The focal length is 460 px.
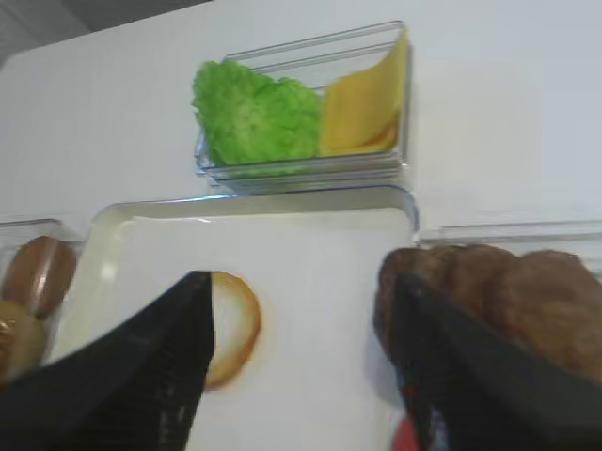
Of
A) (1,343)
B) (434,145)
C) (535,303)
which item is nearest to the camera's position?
(535,303)

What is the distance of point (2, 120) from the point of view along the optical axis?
75.4 centimetres

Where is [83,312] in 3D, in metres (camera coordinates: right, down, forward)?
(-0.234, 0.108, 0.492)

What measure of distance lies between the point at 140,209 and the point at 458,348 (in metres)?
0.479

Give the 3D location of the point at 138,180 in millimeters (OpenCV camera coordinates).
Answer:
(-200, -37, 559)

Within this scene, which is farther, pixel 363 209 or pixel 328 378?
pixel 363 209

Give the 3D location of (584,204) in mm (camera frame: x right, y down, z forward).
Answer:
(208, -5, 343)

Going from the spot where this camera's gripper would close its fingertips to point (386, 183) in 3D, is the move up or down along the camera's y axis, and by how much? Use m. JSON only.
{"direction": "up", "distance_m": 0.048}

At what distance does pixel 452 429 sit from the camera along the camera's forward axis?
7.9cm

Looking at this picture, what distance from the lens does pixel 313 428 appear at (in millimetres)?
353

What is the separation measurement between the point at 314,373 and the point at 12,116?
669mm

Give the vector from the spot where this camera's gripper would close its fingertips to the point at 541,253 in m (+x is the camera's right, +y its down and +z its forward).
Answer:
(0.152, 0.002, 0.174)

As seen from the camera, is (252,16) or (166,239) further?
(252,16)

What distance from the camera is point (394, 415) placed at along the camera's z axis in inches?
13.14

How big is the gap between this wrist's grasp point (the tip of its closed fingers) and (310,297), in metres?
0.281

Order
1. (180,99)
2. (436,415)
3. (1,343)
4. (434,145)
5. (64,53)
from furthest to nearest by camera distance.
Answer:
(64,53) → (180,99) → (1,343) → (434,145) → (436,415)

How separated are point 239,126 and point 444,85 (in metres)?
0.200

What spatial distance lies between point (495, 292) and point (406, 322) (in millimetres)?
197

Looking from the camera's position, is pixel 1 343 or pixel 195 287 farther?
pixel 1 343

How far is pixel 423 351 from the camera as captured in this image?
9.5cm

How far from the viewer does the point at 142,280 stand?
48.6cm

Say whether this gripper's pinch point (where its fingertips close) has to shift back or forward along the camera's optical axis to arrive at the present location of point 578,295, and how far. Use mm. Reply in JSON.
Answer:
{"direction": "forward", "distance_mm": 169}

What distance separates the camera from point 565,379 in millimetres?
68

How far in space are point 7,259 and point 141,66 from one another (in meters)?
0.315

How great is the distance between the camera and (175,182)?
531 millimetres

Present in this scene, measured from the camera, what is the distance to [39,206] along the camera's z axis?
0.618m

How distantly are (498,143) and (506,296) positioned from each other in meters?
0.164
